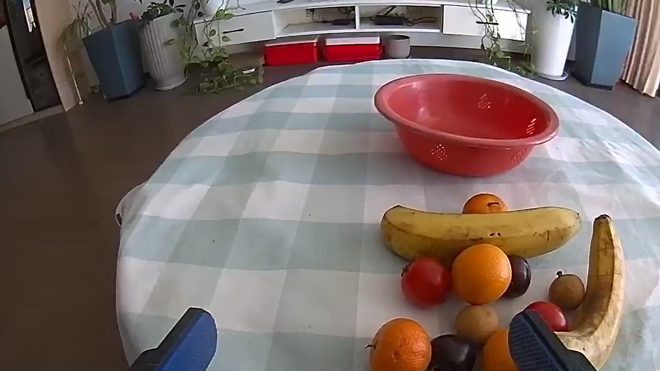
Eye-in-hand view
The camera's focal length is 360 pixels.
which is deeper the dark plum at <451, 356> or the tomato at <426, 281>
Reply in plain English.

The tomato is the more distant one.

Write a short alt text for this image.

Mixed fruit and a red plastic bowl on a checked tablecloth in a home.

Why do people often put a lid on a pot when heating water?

A lid keeps the heat in, so the water boils faster.

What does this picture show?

A table with a checked cloth holds an assortment of fruit and a red basin, with potted plants and a white cabinet in the room behind it.

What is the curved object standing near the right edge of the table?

A banana

How far is the brownish round fruit at <566, 290> from me, looking through this camera? Reply in plain English.

It's about 20.8 centimetres away.

Confirm or deny: the tomato at <426, 281> is wider than 6 centimetres. Answer yes or no.

No

